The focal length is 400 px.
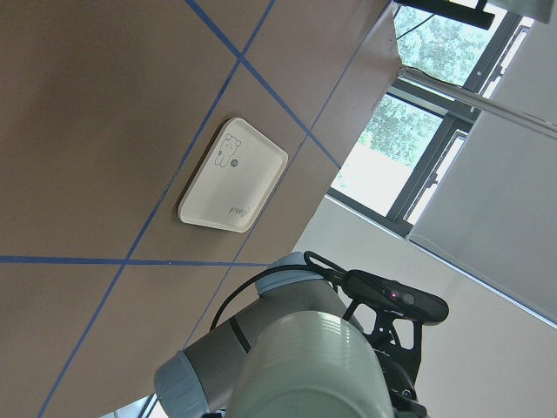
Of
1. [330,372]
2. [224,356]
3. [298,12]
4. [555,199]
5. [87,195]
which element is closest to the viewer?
[330,372]

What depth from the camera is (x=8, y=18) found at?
0.372m

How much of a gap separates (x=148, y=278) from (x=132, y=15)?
1.568 feet

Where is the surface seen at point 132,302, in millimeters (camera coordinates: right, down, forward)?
(-280, 177, 777)

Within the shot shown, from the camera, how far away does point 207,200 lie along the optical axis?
0.802m

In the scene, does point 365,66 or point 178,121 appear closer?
point 178,121

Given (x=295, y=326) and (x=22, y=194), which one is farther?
(x=22, y=194)

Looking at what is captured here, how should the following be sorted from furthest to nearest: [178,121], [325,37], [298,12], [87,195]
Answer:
[325,37]
[298,12]
[178,121]
[87,195]

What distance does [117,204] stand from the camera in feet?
2.007

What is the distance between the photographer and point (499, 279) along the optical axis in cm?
215.5

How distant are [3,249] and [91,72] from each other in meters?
0.240

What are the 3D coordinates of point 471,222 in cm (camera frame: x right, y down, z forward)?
(107.0, 6.5, 224.1)

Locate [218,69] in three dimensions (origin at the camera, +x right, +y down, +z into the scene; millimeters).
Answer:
(-95, -225, 642)

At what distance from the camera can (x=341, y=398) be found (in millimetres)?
133

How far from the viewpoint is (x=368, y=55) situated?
1.092 m

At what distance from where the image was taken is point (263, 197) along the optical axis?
100.4cm

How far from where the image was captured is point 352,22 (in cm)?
92.1

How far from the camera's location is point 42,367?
0.658 metres

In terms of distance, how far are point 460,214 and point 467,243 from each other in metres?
0.164

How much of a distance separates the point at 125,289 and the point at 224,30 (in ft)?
1.569

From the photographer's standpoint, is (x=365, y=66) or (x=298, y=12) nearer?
(x=298, y=12)

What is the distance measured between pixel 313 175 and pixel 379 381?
107.7 cm

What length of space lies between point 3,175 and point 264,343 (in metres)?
0.418
